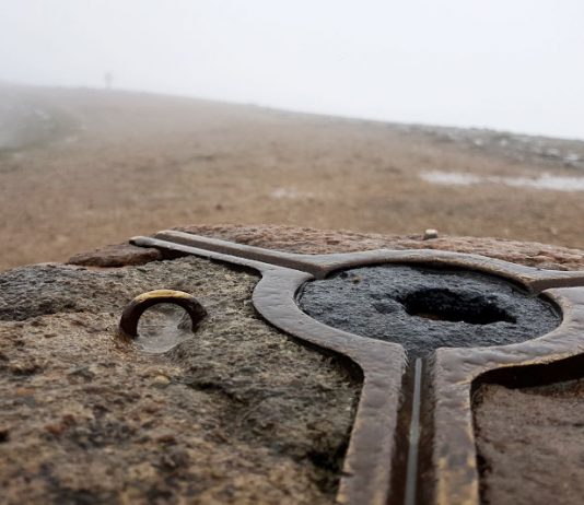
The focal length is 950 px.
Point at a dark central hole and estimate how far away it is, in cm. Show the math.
Location: (454, 307)
Edges: (399, 300), (515, 319)
Size in pixels = √((515 − 399)² + (319 − 300)²) = 118 px
Actual size ≈ 8.6 cm
Distance from the camera = focal length × actual size ÷ size in pixels = 950 × 8.6 ÷ 118 = 69.2 cm
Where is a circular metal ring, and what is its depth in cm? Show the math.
Location: (155, 300)
Edges: (121, 316), (198, 302)
Size in pixels = √((198 − 121)² + (316 − 302)²) = 78 px
Actual size ≈ 5.1 cm
Distance from the camera = focal length × actual size ÷ size in pixels = 950 × 5.1 ÷ 78 = 62.1 cm
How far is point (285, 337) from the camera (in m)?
0.61
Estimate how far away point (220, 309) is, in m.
0.66
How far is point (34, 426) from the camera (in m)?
0.51
